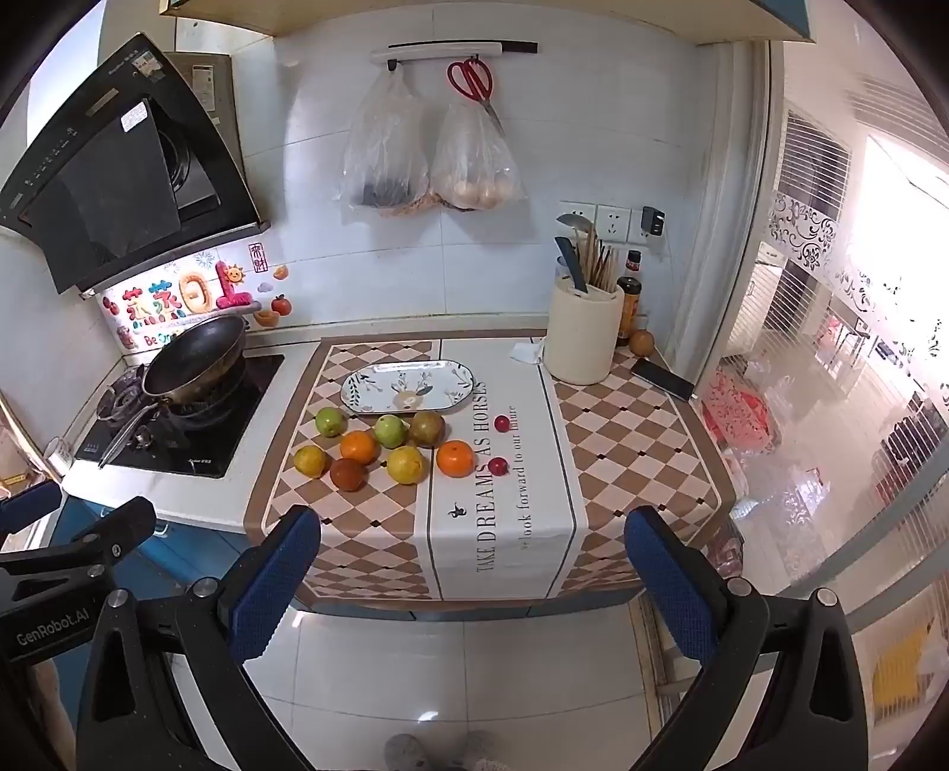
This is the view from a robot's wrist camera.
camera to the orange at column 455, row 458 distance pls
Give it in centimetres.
59.5 cm
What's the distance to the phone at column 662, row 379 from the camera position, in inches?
30.6 in
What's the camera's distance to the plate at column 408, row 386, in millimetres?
775 mm
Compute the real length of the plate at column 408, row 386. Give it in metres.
0.284 m
